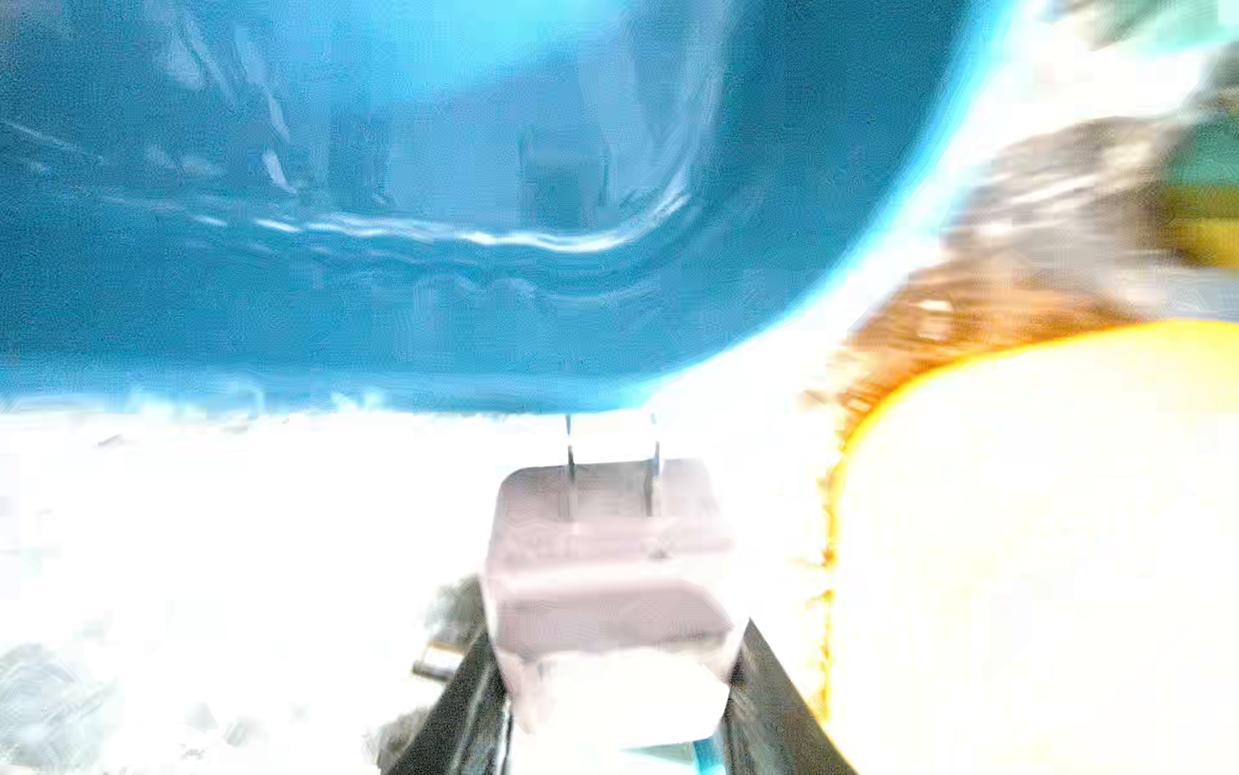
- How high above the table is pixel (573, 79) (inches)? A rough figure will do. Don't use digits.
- zero inches
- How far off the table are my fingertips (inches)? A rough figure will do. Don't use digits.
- two inches
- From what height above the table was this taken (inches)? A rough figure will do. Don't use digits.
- five inches
